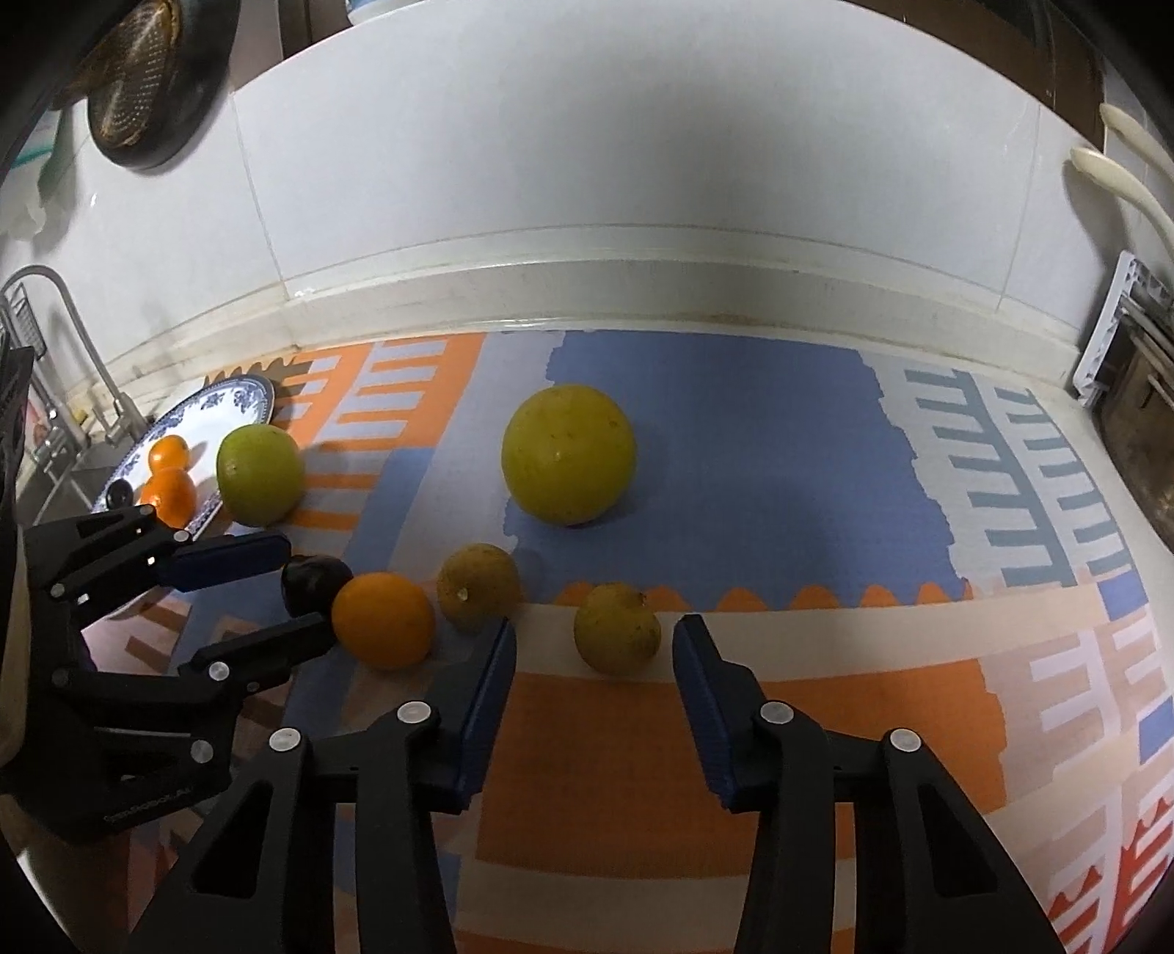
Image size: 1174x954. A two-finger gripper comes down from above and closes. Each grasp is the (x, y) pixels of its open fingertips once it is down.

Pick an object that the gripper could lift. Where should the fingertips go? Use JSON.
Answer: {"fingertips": [[539, 642], [690, 638]]}

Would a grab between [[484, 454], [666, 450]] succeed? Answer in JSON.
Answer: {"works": true}

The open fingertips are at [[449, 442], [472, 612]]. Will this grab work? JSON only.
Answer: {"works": false, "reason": "misses"}

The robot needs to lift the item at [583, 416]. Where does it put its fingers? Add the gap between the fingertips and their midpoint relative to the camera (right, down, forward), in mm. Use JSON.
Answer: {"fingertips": [[473, 477], [671, 498]], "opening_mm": 76, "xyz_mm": [-10, -7, 166]}

